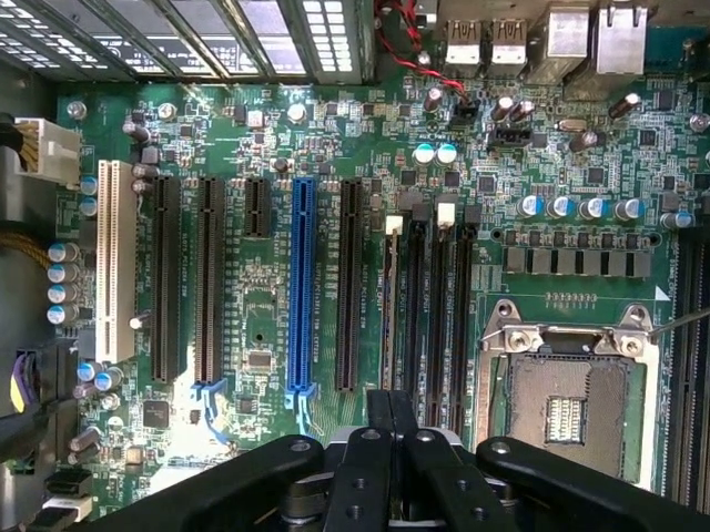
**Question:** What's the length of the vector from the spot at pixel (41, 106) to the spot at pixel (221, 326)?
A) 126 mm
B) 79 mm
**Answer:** A

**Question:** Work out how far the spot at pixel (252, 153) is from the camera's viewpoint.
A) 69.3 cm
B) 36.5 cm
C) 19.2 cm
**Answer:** C

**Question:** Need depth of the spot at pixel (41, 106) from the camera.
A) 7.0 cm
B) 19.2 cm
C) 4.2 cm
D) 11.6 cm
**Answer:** B

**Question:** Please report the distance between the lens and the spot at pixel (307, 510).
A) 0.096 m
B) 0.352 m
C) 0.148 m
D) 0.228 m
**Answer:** A

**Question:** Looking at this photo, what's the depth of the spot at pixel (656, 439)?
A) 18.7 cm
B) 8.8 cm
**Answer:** A

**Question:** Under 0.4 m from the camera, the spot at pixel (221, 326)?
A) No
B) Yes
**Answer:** B

